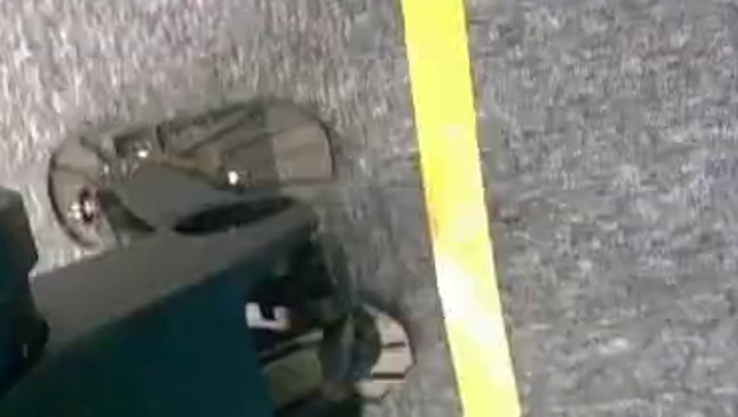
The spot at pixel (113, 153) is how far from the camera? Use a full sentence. The estimated depth of the spot at pixel (113, 153) from the camera is 16.9 in.
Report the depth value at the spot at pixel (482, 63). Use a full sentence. The spot at pixel (482, 63) is at a depth of 15.7 in.
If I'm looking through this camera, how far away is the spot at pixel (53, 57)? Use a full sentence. The spot at pixel (53, 57) lies at roughly 16.7 in from the camera.
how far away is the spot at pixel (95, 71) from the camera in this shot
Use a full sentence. From the lens, the spot at pixel (95, 71) is about 16.6 in away.
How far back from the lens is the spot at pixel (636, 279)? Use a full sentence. Measured from the camera, the spot at pixel (636, 279) is 16.4 in away.
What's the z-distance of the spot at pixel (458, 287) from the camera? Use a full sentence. The image puts the spot at pixel (458, 287) at a depth of 17.0 in.
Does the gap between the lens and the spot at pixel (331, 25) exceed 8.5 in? Yes
